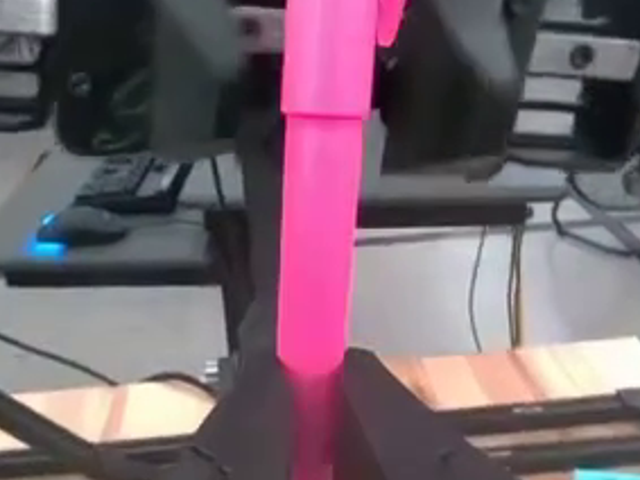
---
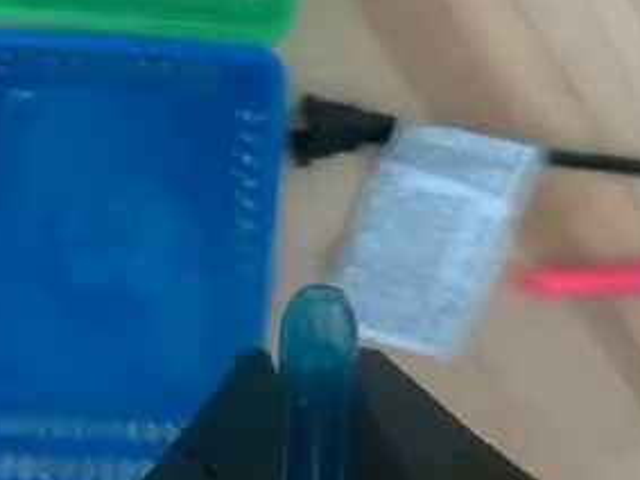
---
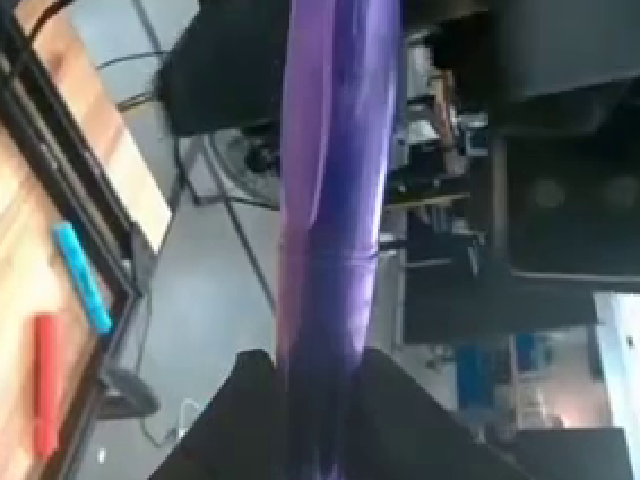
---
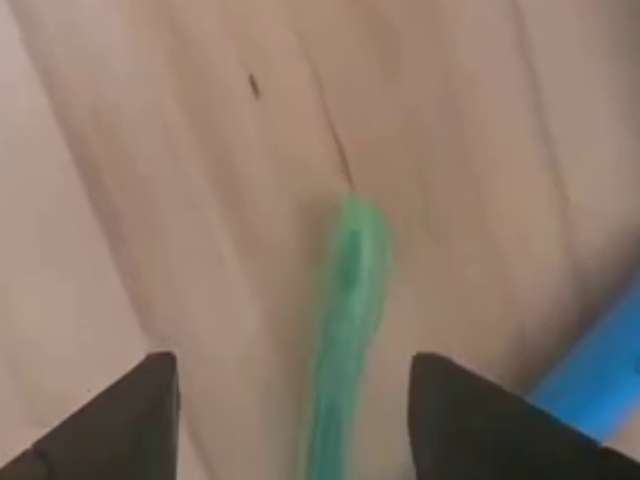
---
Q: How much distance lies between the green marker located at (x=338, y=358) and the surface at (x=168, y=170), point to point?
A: approx. 5.8 centimeters
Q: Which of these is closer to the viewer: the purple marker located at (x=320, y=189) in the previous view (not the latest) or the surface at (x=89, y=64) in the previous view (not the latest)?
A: the purple marker located at (x=320, y=189) in the previous view (not the latest)
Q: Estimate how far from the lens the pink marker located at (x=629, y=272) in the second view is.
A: approx. 30.8 centimeters
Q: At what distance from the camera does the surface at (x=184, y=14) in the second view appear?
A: approx. 25.8 centimeters
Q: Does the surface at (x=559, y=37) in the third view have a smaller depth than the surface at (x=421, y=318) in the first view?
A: yes
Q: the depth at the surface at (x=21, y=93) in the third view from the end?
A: approx. 25.5 centimeters
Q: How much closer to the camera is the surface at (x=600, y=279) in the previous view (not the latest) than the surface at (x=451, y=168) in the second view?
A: 8.9 centimeters
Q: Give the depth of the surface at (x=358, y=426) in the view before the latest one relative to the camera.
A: approx. 8.3 centimeters
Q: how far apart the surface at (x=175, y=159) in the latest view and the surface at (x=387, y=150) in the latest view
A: approx. 4.5 centimeters
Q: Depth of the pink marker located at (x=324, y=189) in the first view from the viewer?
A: approx. 9.5 centimeters
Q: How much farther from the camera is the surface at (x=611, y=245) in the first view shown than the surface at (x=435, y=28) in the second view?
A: 259.3 centimeters
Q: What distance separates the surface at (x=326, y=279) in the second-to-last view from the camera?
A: approx. 8.9 centimeters
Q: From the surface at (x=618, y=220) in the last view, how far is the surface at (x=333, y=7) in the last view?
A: approx. 8.0 centimeters
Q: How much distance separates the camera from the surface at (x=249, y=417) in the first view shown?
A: approx. 8.0 centimeters
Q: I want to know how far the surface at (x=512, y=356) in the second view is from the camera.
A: approx. 31.1 centimeters
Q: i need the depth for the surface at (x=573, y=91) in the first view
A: approx. 20.0 centimeters
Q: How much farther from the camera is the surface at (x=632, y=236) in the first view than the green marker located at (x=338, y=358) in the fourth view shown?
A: 277.0 centimeters
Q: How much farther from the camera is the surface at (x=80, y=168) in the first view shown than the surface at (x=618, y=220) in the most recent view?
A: 99.3 centimeters
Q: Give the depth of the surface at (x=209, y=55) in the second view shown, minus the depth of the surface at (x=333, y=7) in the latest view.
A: 6.2 centimeters
